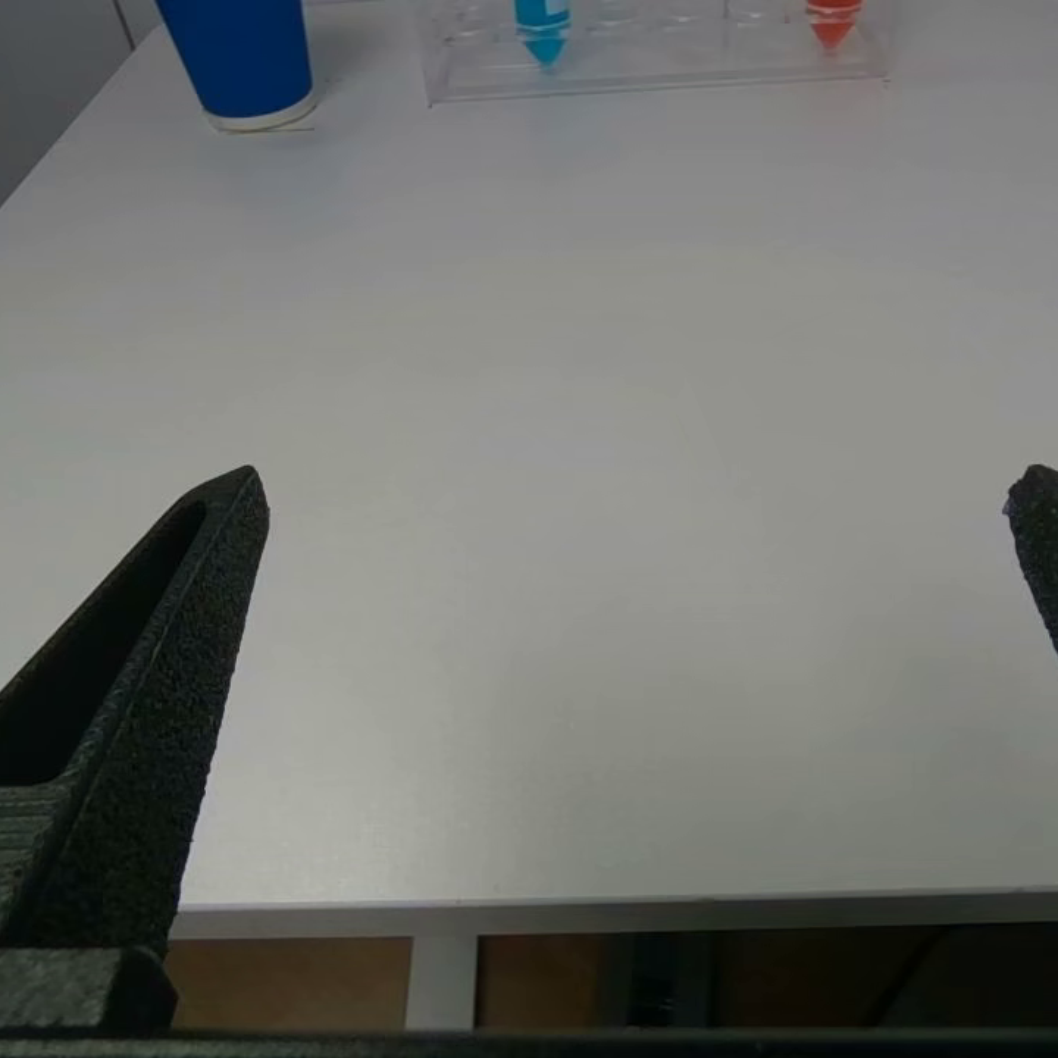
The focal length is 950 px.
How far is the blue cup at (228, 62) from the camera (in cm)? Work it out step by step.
Actual span ≈ 6.1 cm
Edge pixels: (185, 68), (308, 52)
Apparent span = √((308 − 185)² + (68 − 52)²) = 124 px
Distance = focal length × actual span / apparent span = 950 × 6.1 / 124 = 46.7 cm
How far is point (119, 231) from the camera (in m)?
0.430
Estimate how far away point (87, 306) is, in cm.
38.7
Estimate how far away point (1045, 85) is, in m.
0.470
